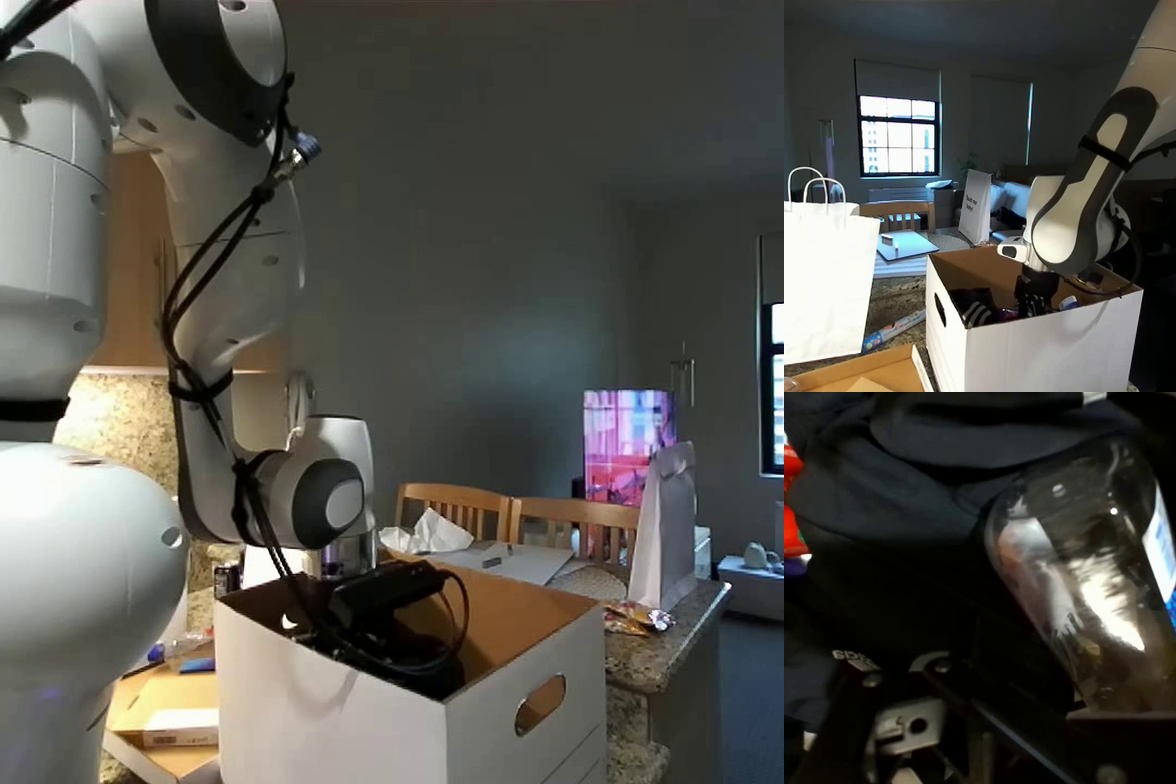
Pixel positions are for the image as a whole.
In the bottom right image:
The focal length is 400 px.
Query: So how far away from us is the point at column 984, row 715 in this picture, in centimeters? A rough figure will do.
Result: 9 centimeters
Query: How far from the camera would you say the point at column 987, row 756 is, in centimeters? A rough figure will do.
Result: 10 centimeters
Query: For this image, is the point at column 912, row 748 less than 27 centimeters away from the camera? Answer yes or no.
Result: Yes
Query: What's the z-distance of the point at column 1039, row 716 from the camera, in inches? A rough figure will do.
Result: 3 inches
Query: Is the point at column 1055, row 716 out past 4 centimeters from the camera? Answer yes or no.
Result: Yes
